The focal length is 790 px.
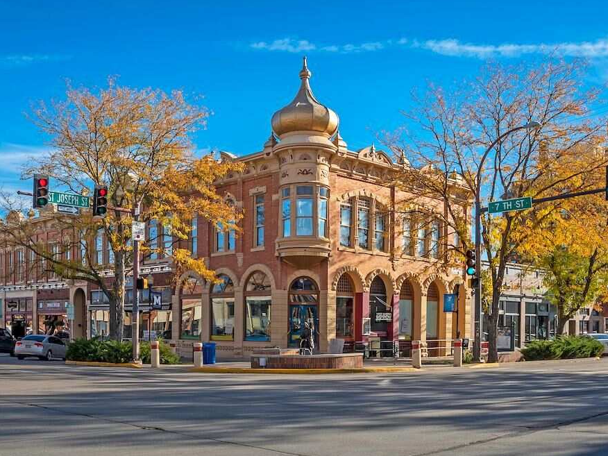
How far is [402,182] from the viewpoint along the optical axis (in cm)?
3762

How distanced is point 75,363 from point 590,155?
78.1 feet

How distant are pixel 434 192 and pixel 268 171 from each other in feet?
27.8

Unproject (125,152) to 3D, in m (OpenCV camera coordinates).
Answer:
(-7.59, -3.23, 33.18)

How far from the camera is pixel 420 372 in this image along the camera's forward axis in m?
29.2

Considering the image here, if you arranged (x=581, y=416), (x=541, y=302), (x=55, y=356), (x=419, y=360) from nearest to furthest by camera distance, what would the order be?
(x=581, y=416)
(x=419, y=360)
(x=55, y=356)
(x=541, y=302)

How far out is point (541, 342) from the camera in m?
39.8

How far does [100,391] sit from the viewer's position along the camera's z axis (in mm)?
18274

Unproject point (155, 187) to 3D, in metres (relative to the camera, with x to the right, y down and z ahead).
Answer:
(-6.23, -1.71, 32.64)

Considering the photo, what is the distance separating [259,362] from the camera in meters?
29.1

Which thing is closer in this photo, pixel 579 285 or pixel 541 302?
pixel 579 285

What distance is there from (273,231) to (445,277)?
12567mm

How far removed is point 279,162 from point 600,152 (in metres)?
14.6

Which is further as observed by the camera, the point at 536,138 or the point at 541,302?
the point at 541,302

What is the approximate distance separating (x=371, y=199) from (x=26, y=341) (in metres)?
19.2

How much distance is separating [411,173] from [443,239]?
10407 millimetres

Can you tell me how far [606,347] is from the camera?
46637mm

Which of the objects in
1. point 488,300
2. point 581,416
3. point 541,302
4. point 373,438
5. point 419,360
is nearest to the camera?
point 373,438

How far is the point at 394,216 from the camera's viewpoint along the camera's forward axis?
132 feet

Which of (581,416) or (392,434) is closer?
(392,434)

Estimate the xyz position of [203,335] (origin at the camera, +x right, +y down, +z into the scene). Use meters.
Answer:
(-5.35, 5.73, 41.79)

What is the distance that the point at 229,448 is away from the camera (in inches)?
387

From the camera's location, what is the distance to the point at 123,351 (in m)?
32.5
